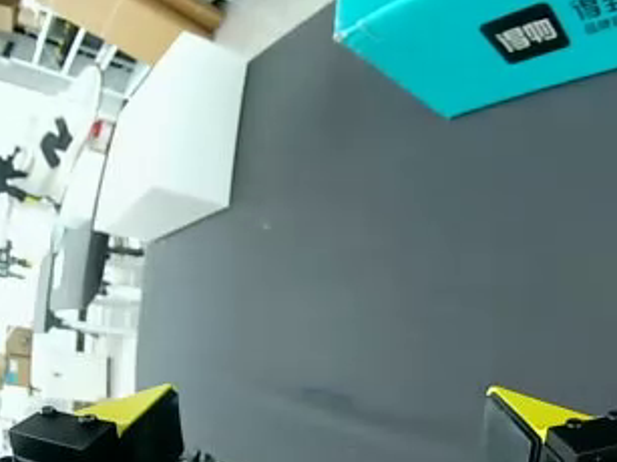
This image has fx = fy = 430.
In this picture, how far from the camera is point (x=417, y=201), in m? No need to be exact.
0.41
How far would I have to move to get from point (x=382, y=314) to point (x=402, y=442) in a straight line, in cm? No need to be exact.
13
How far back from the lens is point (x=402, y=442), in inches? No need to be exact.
14
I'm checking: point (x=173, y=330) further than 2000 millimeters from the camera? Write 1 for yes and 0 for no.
0
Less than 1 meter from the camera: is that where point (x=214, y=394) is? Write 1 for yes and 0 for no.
1
